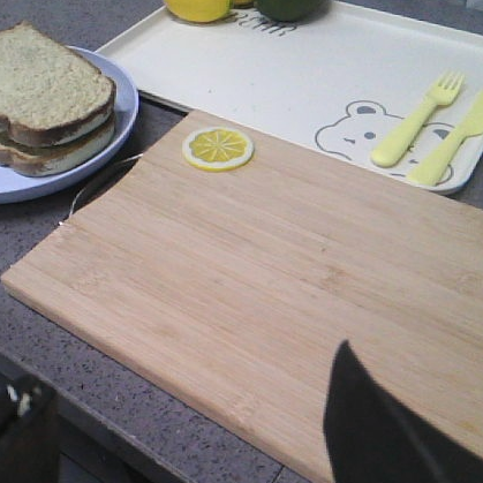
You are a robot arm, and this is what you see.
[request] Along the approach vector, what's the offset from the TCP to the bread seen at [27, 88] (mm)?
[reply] 387 mm
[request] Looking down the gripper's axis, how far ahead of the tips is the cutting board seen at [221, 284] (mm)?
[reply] 243 mm
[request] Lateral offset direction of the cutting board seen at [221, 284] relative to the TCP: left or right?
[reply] right
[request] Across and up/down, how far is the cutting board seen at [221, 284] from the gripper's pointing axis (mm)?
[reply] right: 25 mm, down: 76 mm
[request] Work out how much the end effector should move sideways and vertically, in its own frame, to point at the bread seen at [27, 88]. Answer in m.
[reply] left: 0.128 m, up: 0.036 m
